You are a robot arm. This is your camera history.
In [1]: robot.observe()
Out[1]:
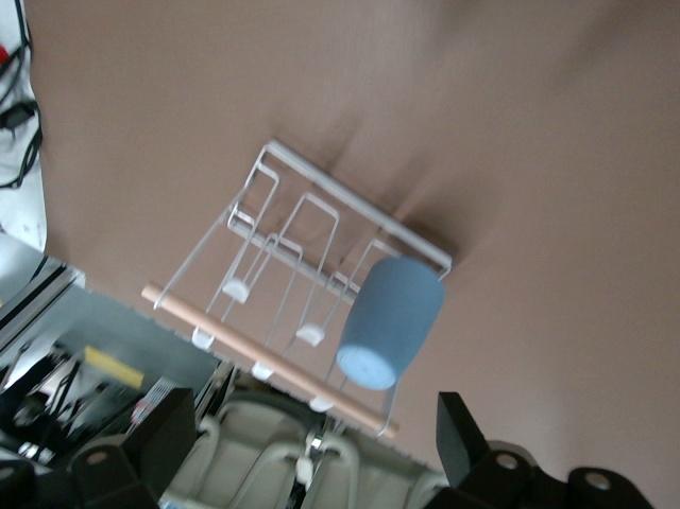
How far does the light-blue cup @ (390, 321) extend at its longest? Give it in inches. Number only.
4.7

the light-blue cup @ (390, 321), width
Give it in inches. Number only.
2.6

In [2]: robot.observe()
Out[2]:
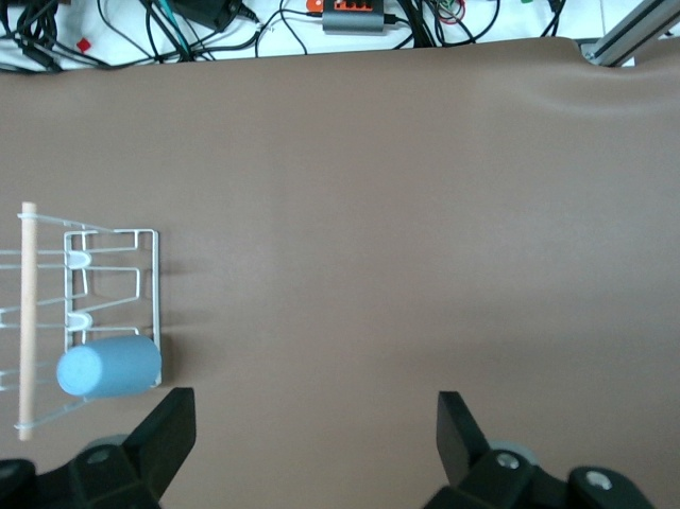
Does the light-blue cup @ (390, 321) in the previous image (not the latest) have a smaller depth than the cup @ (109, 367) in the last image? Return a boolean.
true

